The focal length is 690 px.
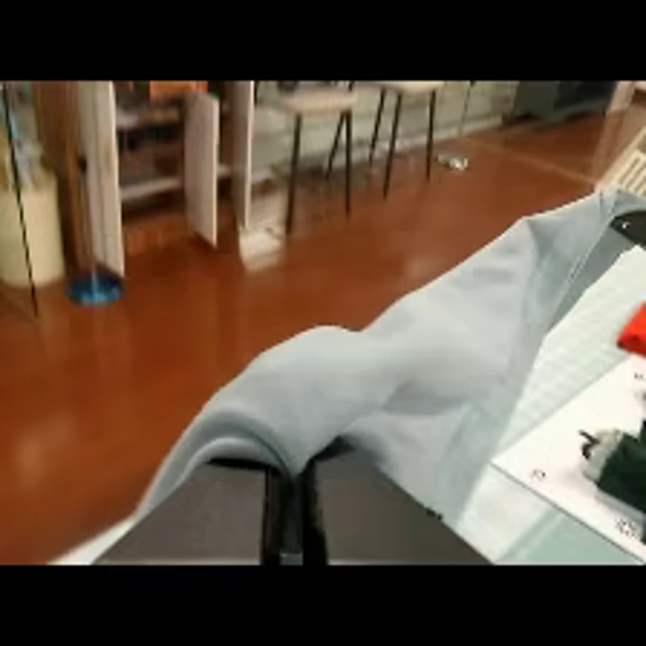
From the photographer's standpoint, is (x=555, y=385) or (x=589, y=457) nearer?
(x=589, y=457)

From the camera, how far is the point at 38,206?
11.108 ft

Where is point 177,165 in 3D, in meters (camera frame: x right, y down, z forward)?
(-0.730, -0.995, 4.094)

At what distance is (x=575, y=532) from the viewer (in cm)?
100.5

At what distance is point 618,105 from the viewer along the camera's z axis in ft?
25.31

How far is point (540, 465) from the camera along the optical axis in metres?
1.11

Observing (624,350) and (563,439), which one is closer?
(563,439)

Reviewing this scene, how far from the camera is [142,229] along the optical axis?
395.0 cm

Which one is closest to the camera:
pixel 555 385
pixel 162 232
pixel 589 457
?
pixel 589 457

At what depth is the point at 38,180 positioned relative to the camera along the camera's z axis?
3.35 m

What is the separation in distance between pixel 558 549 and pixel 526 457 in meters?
0.18

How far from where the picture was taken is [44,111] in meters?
3.29

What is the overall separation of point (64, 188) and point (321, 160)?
2.32 m

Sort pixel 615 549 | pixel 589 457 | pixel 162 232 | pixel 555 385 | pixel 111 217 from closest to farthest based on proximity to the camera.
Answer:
1. pixel 615 549
2. pixel 589 457
3. pixel 555 385
4. pixel 111 217
5. pixel 162 232

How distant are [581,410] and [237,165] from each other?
130.06 inches

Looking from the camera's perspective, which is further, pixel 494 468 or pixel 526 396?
pixel 526 396

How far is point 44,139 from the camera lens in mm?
3370

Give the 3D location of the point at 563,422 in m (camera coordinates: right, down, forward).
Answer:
(0.457, 0.154, 1.205)

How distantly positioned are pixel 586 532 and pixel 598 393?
357 mm

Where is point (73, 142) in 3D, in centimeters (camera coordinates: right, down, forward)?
(-109.9, -92.6, 334.7)

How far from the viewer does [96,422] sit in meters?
2.73

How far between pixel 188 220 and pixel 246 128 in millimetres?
646

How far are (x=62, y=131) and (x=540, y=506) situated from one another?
299.7 centimetres
